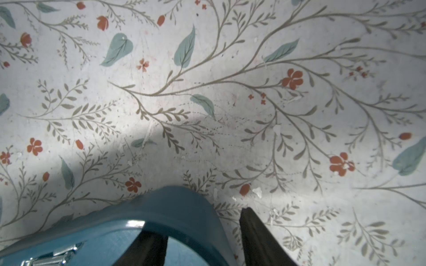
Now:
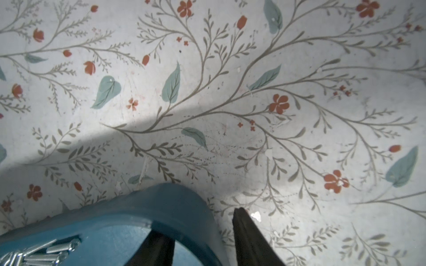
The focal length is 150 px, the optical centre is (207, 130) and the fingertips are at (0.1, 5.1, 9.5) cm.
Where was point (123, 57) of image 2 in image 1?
[138, 15]
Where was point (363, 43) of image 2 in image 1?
[386, 24]
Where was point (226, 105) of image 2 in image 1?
[239, 75]
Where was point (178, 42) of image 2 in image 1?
[197, 5]
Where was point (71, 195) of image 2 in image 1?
[72, 153]
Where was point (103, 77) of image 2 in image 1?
[115, 33]
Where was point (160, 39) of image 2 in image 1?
[177, 0]
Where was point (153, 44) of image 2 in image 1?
[170, 4]
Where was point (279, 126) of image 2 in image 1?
[290, 102]
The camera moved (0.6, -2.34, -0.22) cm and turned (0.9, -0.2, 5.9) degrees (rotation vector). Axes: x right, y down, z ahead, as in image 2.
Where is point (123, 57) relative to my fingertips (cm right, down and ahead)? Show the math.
Match in image 1: (138, 15)
Lens distortion: small, but non-square pixels can throw off triangulation
Estimated depth: about 13.2 cm
Right of the camera: about -7.4 cm
Down from the camera: about -6.0 cm
From the fingertips = (right, down, depth) - fingertips = (-7.4, -6.0, 13.2) - (0.1, 5.1, 9.5) = (-7.5, -11.1, 3.7) cm
Between the fingers? no
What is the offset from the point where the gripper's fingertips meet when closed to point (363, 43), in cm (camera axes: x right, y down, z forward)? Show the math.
Match in image 1: (386, 24)
Lens distortion: small
Without the rotation = (386, 24) rotated by (-0.9, 0.2, -5.9) degrees = (373, 9)
Shift in y = 9 - 43 = -34 px
Pixels from centre = 9 - 130 = -121 px
Depth = (focal length * move down - pixels from centre * move ahead) / shift = (150 * (-2.34) - (-121) * (-0.22)) / (-34) = (-351 - 26.62) / (-34) = -377.62 / (-34) = 11.1 cm
Right of the camera: about 11.7 cm
Down from the camera: about -6.0 cm
From the fingertips = (right, down, depth) - fingertips = (11.7, -6.0, 11.1) - (0.1, 5.1, 9.5) = (11.6, -11.1, 1.6) cm
Between the fingers? no
